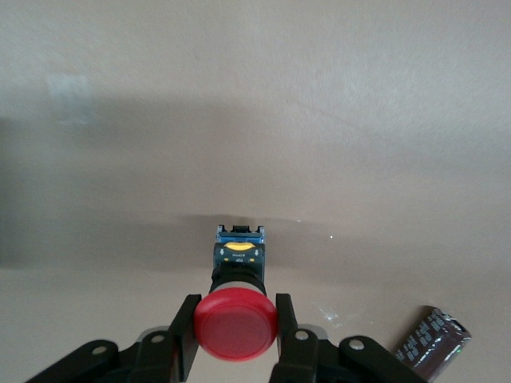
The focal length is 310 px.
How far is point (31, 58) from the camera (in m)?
0.189
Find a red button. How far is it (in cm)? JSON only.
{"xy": [235, 319], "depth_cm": 12.8}
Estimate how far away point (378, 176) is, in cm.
21.7
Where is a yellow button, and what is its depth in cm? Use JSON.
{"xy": [238, 246], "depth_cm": 16.4}
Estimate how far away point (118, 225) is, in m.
0.222
